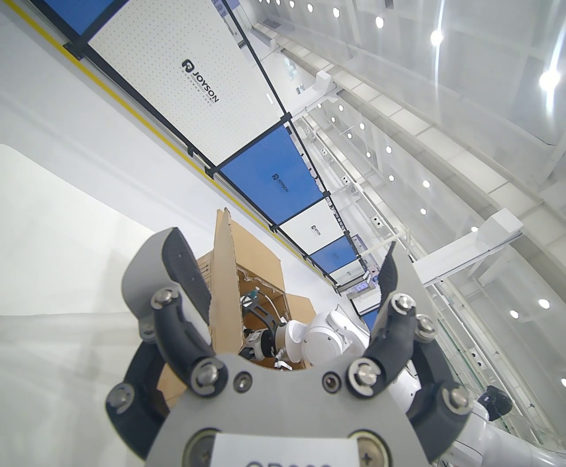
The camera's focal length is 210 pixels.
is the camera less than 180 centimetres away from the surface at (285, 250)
no
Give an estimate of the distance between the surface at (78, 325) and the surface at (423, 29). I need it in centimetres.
It's about 947 centimetres.
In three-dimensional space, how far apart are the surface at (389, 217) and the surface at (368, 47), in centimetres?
Around 682 centimetres, point to point.
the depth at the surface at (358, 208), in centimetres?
It's about 931 centimetres away.
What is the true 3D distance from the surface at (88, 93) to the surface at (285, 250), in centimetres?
300 centimetres or so.
